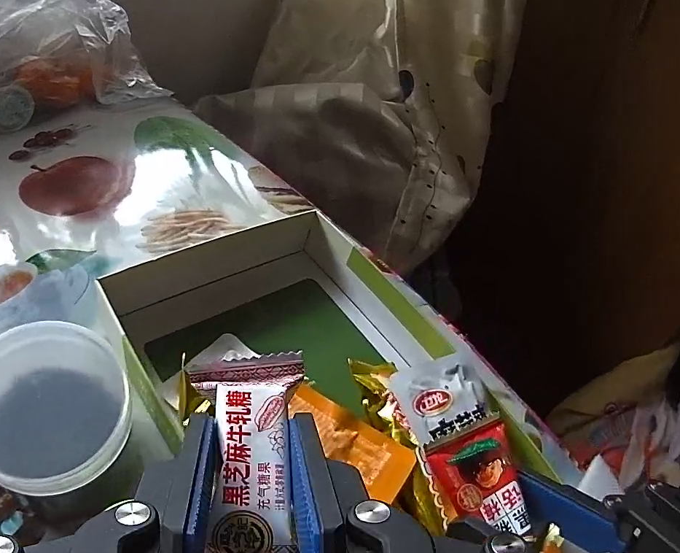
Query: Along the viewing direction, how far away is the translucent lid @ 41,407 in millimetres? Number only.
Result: 125
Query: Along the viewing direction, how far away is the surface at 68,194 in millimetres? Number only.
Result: 288
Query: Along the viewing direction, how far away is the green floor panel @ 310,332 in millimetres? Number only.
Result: 260
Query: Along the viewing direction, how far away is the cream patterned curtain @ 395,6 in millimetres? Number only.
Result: 501
